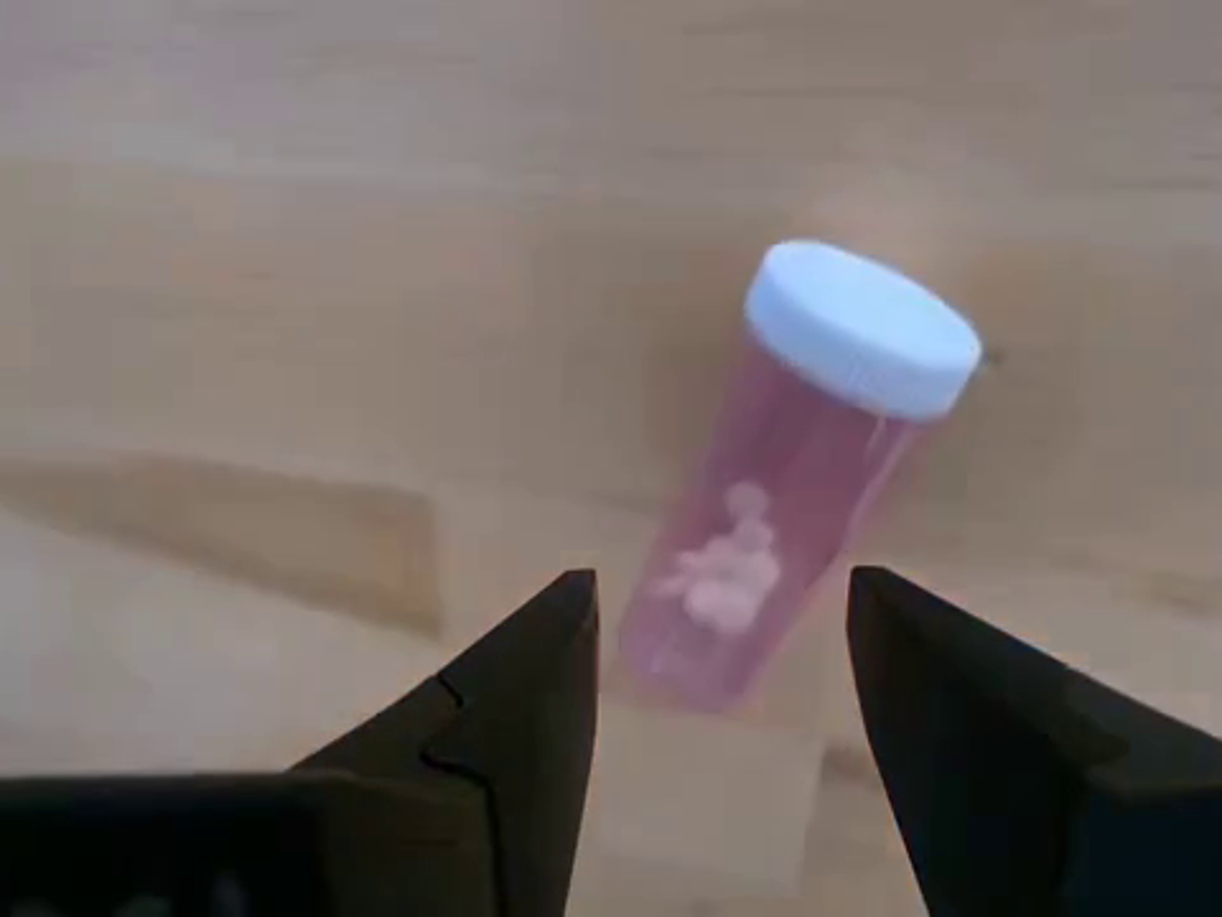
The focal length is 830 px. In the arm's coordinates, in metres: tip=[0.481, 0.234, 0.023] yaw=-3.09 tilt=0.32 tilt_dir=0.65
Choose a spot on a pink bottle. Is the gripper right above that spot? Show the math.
Pink bottle: at (782, 485)
Where the gripper would land: (756, 537)
Gap right in the picture ≈ 0.004 m
Gap up in the picture ≈ 0.010 m
Picture right, in the arm's axes = (cos(yaw), sin(yaw)) = (cos(-3.09), sin(-3.09)) = (-0.999, -0.052)
Picture up, in the arm's axes = (-sin(yaw), cos(yaw)) = (0.052, -0.999)
Move = gap right × picture right + gap up × picture up = 0.004 × (-0.999, -0.052) + 0.010 × (0.052, -0.999) = (-0.003, -0.010) m
Goal = tip + move = (0.481, 0.234) + (-0.003, -0.010) = (0.478, 0.224) m
Distance to move = √((-0.003)² + (-0.010)²) = 0.010 m
Lined up (within 0.02 m)? 0.010 < 0.02, so yes
